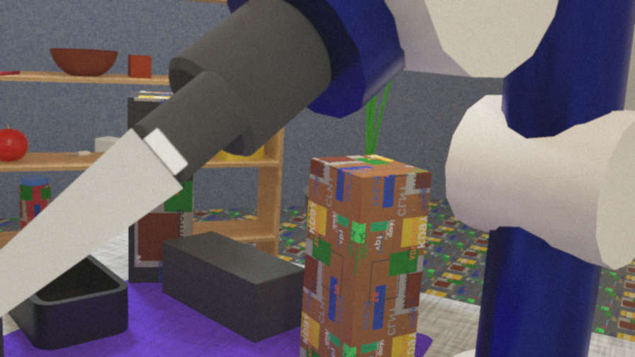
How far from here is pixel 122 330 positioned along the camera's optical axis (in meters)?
0.62

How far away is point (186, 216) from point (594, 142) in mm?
460

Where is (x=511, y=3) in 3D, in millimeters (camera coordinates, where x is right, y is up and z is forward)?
(79, 72, 270)

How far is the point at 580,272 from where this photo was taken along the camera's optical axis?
43.5cm

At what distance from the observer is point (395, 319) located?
528 mm

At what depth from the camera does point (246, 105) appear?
0.24 metres

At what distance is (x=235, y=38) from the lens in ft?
0.79

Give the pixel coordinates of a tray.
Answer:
(76,312)

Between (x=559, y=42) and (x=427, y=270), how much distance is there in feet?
7.65

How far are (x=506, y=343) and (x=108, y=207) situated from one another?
0.34 meters

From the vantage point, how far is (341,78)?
0.26m

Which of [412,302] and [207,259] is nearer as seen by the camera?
[412,302]

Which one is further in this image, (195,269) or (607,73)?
(195,269)

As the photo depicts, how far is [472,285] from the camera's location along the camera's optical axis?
2540 millimetres

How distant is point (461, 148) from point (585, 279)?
4.68 inches

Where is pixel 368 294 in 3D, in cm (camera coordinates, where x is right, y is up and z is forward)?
(4.0, -8.9, 50.8)

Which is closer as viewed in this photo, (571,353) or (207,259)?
(571,353)

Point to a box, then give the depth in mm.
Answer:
(234, 284), 621 mm

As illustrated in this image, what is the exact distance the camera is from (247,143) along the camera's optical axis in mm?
246
